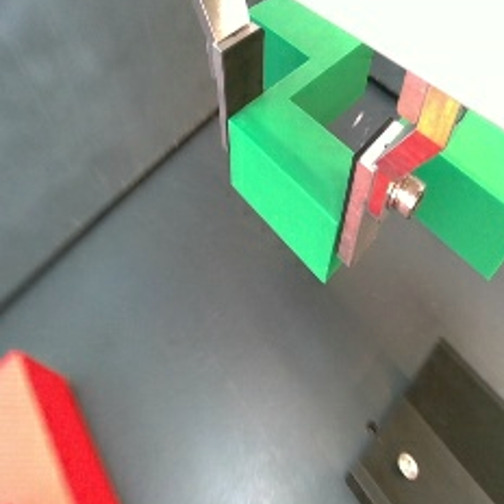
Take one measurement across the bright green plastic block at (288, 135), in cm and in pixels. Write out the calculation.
Actual size: about 5.1 cm
Opposite edges: (232, 127), (346, 145)
Apparent size = sqrt((346 - 232)^2 + (145 - 127)^2) = 115 px
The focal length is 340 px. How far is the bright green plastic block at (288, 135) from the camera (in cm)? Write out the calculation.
Depth = focal length * actual size / apparent size = 340 * 5.1 / 115 = 15.1 cm
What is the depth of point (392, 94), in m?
0.35
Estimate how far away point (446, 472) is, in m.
0.21
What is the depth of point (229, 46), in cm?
14.1
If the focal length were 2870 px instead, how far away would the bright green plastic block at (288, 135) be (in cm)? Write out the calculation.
Depth = focal length * actual size / apparent size = 2870 * 5.1 / 115 = 127.3 cm
